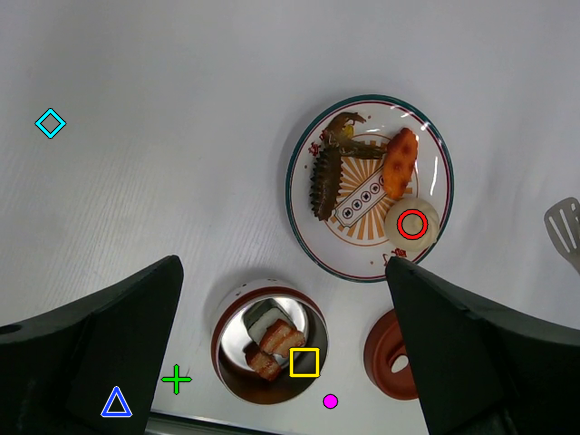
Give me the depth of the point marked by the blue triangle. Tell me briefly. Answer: Depth: 0.09 m.
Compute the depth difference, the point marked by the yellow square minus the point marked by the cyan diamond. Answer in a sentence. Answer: It's 0.06 m deeper.
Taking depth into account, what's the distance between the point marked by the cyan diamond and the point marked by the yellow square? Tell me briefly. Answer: Straight line: 0.33 m.
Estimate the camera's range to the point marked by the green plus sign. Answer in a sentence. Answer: The point marked by the green plus sign sits about 0.36 m away.
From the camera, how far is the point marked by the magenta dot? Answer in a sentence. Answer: It's 0.42 m away.
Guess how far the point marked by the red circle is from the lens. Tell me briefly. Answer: Somewhere near 0.37 m.
